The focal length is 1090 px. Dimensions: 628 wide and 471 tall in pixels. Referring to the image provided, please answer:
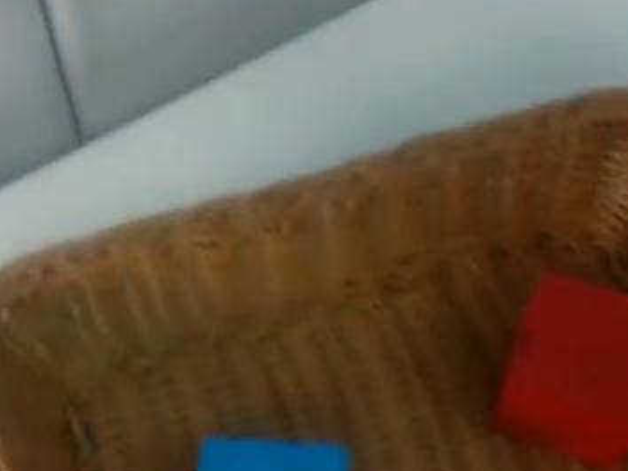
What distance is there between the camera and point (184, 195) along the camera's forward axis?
18.80 inches

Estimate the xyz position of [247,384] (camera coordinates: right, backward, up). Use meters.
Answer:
(-0.026, -0.423, -0.058)

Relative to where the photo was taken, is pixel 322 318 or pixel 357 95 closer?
pixel 322 318

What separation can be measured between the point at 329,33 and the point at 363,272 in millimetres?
141

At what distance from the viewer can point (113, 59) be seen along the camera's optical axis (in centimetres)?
50.2

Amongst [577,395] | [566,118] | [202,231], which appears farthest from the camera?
[566,118]

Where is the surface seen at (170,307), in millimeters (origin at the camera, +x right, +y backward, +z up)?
(-55, -415, -27)

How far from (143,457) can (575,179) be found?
7.94 inches

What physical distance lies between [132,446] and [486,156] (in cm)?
17.3

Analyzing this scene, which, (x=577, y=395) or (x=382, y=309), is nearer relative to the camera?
(x=577, y=395)

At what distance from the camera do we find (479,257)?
1.478ft

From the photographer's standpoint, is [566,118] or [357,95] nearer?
[566,118]

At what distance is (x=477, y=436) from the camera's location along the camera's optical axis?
41.6cm

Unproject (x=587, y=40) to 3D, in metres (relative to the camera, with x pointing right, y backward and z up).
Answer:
(0.129, -0.526, 0.092)

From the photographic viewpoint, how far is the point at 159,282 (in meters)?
0.405

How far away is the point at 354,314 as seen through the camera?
0.439m

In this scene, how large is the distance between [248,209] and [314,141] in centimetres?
10.3

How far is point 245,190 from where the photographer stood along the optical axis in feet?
1.576

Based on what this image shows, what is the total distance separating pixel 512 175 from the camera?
432mm

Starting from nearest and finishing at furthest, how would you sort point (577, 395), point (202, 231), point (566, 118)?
1. point (577, 395)
2. point (202, 231)
3. point (566, 118)

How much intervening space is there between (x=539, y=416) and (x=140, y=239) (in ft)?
0.509

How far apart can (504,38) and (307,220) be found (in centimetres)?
17.3

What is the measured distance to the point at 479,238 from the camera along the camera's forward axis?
0.447 meters
